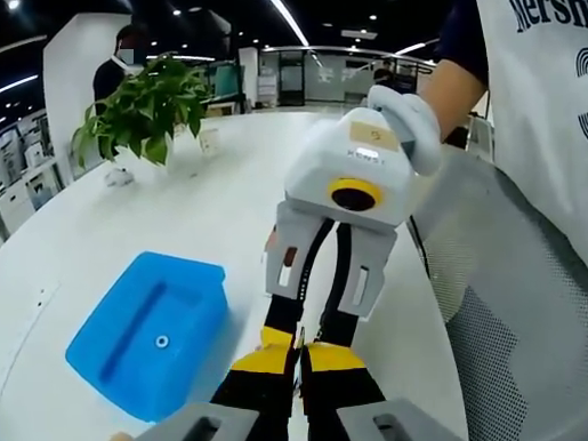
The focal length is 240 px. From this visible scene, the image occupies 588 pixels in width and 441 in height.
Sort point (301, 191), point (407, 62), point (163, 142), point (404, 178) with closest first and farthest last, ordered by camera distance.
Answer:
point (404, 178), point (301, 191), point (163, 142), point (407, 62)

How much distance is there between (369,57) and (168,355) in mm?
6638

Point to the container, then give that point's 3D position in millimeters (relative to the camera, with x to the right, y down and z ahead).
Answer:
(143,338), at (-165, 125, 200)

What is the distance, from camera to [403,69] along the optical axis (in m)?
4.639

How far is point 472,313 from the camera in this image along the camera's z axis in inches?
8.82

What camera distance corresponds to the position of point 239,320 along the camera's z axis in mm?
234

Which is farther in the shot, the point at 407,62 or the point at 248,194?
the point at 407,62

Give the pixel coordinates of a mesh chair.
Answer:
(497, 293)

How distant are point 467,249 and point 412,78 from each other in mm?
6219

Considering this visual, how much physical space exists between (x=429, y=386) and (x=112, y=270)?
0.439 meters

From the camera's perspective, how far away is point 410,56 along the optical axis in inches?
179.41

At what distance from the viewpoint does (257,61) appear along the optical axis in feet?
17.080

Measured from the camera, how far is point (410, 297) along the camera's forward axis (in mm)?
251

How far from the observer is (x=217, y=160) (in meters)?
0.685

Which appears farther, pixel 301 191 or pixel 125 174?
pixel 125 174

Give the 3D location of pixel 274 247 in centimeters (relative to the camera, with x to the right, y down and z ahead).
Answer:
(-1.3, 1.8, 15.9)

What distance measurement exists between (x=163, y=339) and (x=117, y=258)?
19.8 centimetres

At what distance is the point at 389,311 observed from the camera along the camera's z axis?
0.238 metres

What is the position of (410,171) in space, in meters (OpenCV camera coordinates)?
(0.056, -0.024, 0.106)
